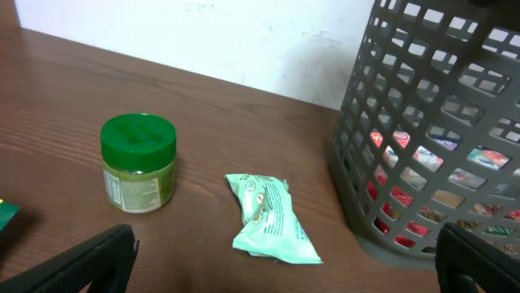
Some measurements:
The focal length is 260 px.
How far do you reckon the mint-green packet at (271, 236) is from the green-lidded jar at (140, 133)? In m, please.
About 0.154 meters.
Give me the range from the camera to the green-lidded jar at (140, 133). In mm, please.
Depth: 244 millimeters.
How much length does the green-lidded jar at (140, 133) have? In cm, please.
Roughly 9.9 centimeters.
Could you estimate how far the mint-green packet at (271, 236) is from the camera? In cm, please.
24.0 centimeters from the camera.
